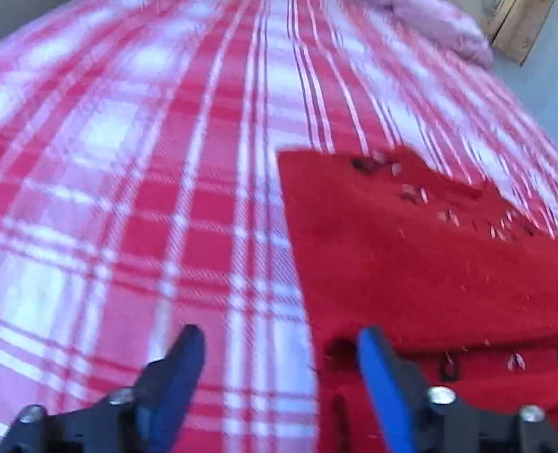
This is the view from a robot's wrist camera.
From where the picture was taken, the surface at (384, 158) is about 32.3cm away.
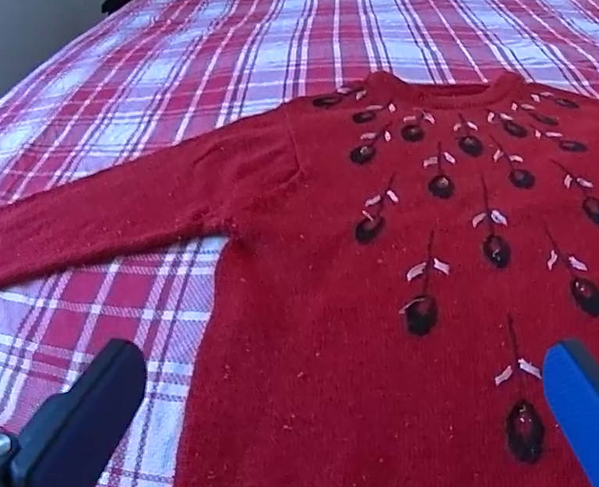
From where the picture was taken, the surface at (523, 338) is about 23.2cm away.
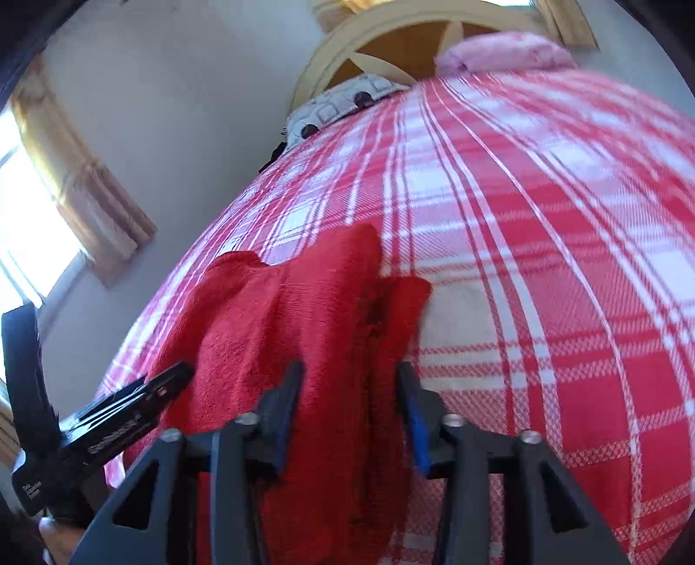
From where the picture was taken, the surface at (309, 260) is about 15.3cm away.
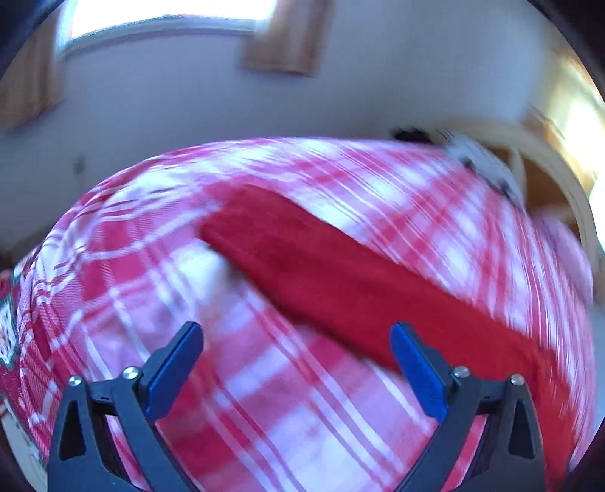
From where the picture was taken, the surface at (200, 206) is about 22.1cm away.
